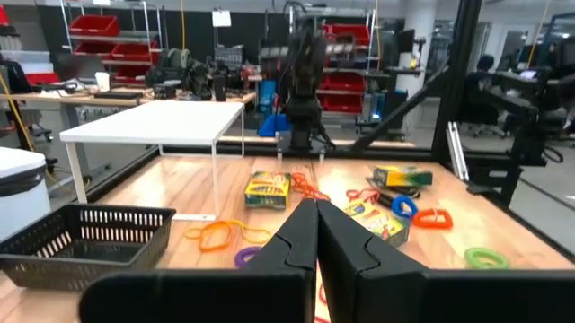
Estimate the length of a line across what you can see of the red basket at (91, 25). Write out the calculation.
Physical size ~ 53.0 cm
Edges: (70, 26), (118, 26)
Size in the image = 118 - 70 = 48 px
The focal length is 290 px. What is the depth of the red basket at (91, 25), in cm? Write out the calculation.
Depth = focal length * physical size / size in the image = 290 * 53.0 / 48 = 320.2 cm
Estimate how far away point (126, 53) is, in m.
3.447
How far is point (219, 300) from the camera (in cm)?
3.5
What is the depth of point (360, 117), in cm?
386.5
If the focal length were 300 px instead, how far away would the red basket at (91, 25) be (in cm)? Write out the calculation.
Depth = focal length * physical size / size in the image = 300 * 53.0 / 48 = 331.2 cm
